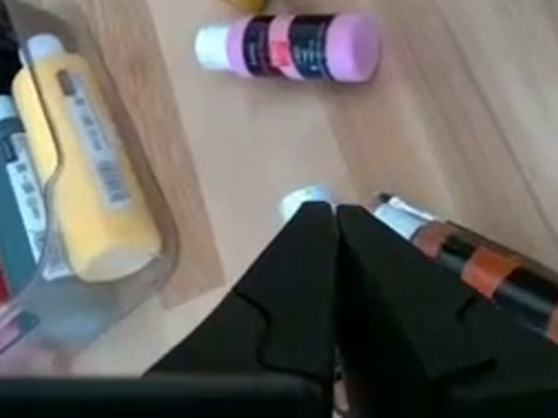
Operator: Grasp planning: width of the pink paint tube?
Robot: 3.0 centimeters.
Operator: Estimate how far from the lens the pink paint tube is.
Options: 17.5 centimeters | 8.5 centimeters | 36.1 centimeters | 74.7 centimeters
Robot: 36.1 centimeters
